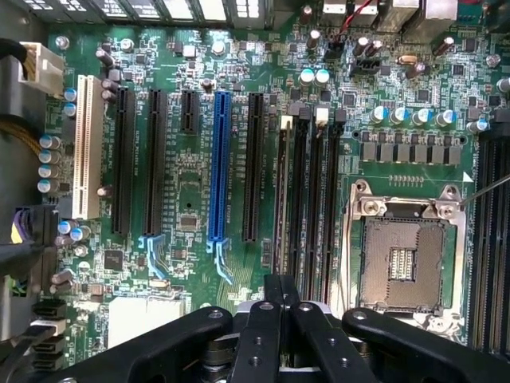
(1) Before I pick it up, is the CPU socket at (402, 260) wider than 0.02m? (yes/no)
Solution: Yes
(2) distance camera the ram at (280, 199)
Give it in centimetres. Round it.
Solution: 20cm
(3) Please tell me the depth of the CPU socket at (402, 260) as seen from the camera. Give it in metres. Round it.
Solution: 0.19m
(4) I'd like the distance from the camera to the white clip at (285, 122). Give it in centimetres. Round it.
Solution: 18cm
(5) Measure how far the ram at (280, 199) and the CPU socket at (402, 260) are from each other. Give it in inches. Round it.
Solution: 3in
